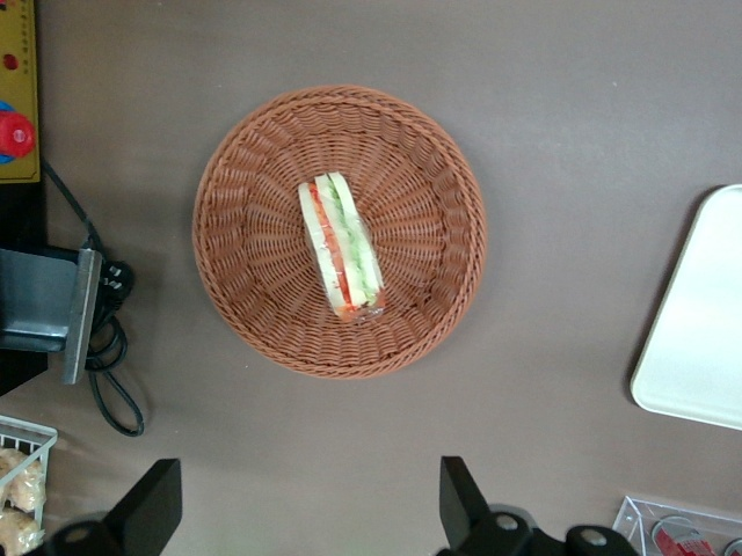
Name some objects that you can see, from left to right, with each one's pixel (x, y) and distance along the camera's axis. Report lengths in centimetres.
1. plastic-wrapped bread: [26, 492], 56.3 cm
2. white plastic basket: [35, 440], 57.0 cm
3. wrapped sandwich: [349, 272], 39.3 cm
4. brown wicker basket: [419, 198], 46.8 cm
5. clear plastic bin: [635, 520], 56.7 cm
6. white tray: [689, 366], 51.1 cm

